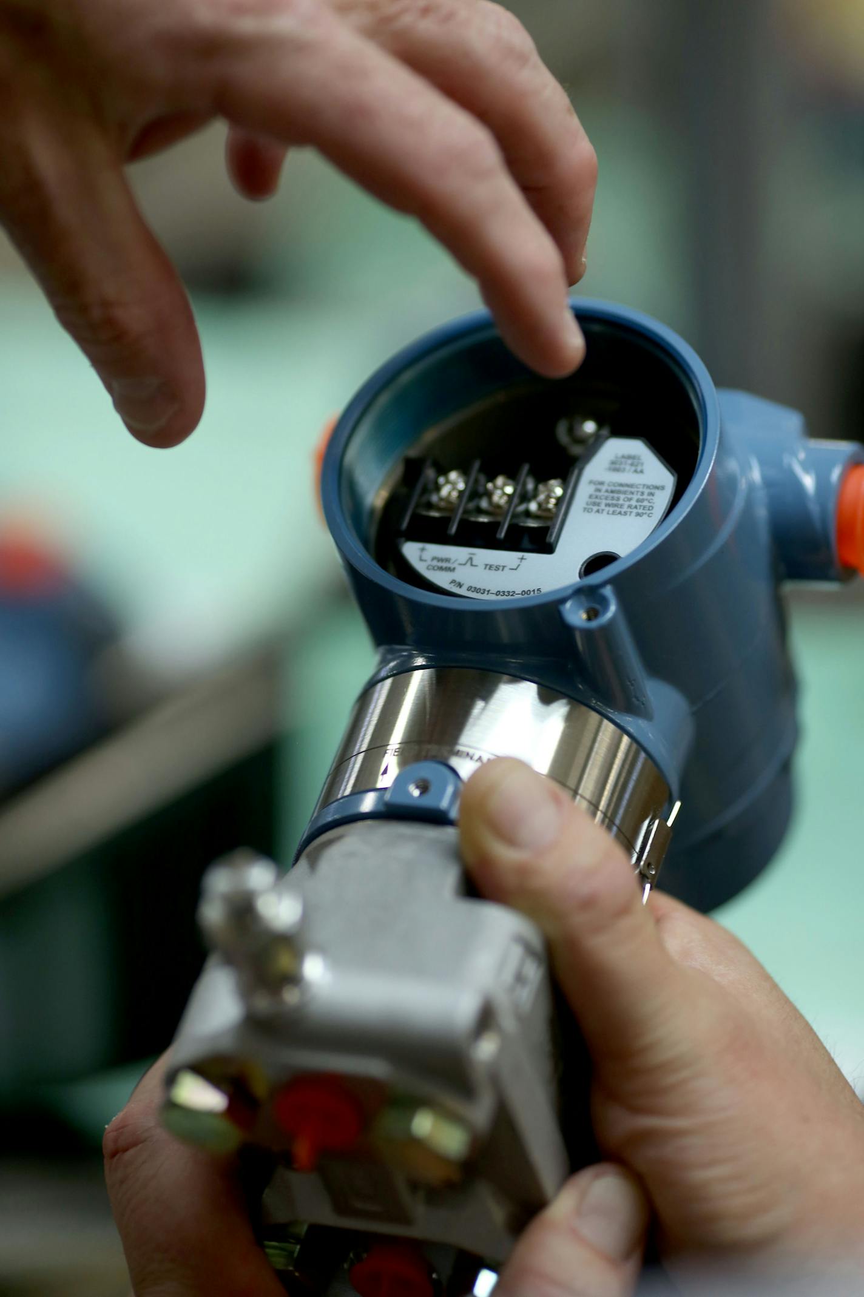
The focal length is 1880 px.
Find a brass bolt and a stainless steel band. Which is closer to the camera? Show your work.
Brass bolt: pixel (200, 1114), depth: about 35.9 cm
Stainless steel band: pixel (502, 729), depth: about 40.8 cm
Comparison: 35.9 < 40.8
Answer: brass bolt
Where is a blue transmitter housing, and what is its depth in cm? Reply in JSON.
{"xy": [623, 613], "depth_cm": 41.7}
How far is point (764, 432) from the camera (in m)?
0.468
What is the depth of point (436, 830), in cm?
38.5
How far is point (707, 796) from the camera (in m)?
0.457
